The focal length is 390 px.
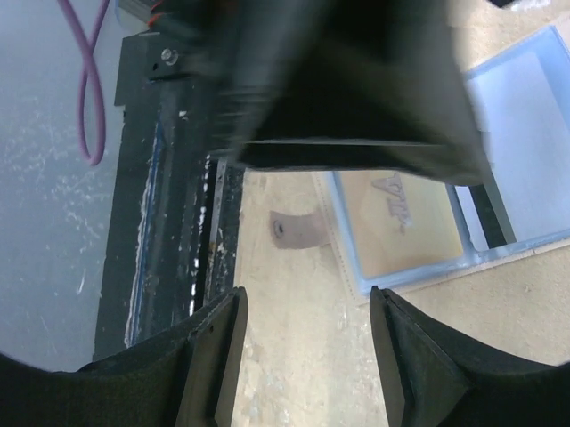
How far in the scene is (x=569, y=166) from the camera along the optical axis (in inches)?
6.66

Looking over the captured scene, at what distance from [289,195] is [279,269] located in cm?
5.1

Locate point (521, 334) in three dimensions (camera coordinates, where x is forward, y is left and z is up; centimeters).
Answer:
(17.6, -11.4, -5.9)

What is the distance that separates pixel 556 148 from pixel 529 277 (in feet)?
0.206

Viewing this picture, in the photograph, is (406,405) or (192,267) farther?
(192,267)

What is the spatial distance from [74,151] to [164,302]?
0.201 meters

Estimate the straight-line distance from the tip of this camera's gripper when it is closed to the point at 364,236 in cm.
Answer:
8.3

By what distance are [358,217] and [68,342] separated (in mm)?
316

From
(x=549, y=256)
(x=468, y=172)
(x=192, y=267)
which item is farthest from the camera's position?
(x=192, y=267)

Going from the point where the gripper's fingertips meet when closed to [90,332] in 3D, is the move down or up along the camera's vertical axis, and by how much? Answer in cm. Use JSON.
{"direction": "down", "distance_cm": 7.0}

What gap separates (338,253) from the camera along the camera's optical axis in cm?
23.5

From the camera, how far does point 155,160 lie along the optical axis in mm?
335

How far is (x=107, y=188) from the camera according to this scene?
1.207 ft

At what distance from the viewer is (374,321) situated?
141 mm

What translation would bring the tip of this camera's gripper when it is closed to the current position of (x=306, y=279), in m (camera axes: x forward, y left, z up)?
(0.102, -0.006, -0.005)

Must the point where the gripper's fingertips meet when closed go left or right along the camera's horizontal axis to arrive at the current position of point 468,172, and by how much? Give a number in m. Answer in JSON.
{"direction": "right", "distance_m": 0.046}

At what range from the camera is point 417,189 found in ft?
0.667

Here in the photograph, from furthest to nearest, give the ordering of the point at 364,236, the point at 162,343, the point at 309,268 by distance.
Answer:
the point at 309,268 → the point at 364,236 → the point at 162,343

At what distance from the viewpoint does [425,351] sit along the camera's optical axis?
7.9 centimetres

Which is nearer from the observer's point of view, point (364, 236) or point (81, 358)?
point (364, 236)

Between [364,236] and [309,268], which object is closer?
[364,236]

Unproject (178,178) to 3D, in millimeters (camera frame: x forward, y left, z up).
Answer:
(320, 86, 28)

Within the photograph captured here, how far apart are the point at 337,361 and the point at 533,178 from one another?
14.7 cm

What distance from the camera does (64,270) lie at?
0.393m

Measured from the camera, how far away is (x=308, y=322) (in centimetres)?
24.3

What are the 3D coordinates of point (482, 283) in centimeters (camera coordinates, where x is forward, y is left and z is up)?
(18.9, -10.0, -3.6)
